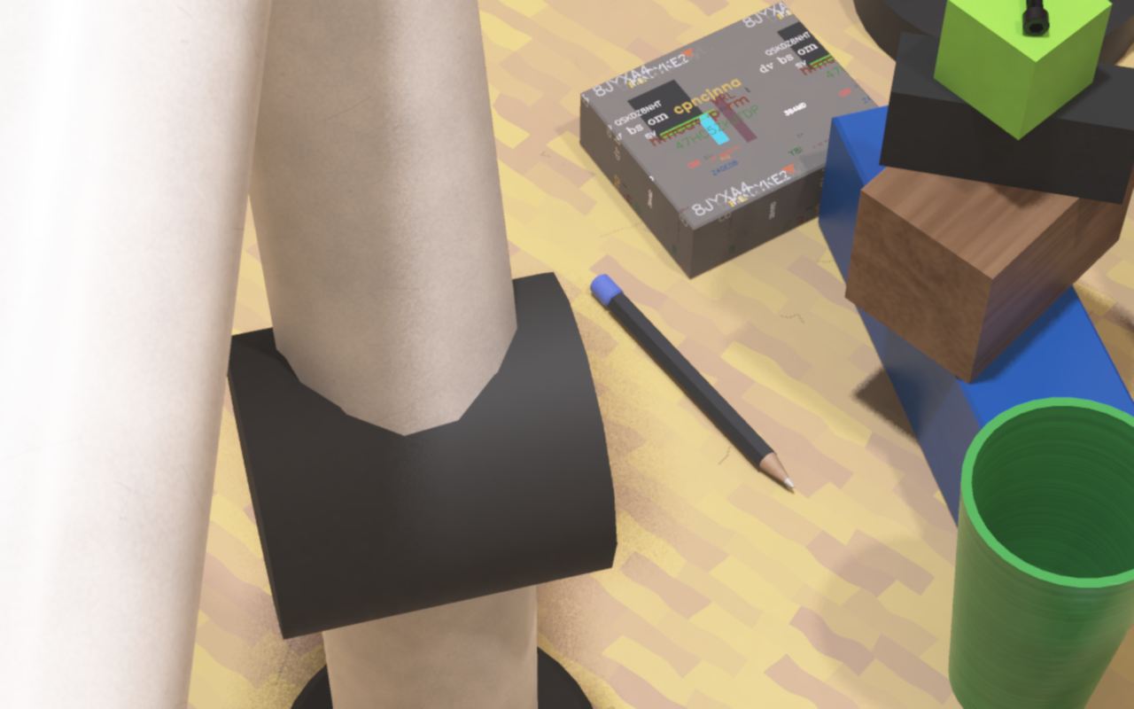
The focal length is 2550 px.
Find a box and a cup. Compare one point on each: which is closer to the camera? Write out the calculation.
Box: at (722, 136), depth ≈ 91.7 cm
Cup: at (1055, 524), depth ≈ 79.2 cm
Comparison: 79.2 < 91.7
Closer to the camera: cup
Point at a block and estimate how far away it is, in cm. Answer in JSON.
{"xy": [987, 152], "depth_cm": 78.1}
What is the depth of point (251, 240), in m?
0.925
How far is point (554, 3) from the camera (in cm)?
99.6
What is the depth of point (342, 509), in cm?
59.2
